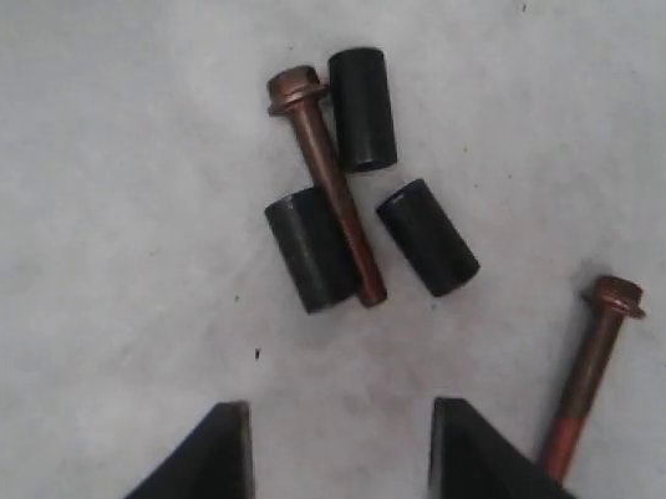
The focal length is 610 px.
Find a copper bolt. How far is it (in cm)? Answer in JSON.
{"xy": [614, 298], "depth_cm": 21.4}
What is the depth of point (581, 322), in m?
0.234
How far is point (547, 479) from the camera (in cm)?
8.7
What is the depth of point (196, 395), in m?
0.198
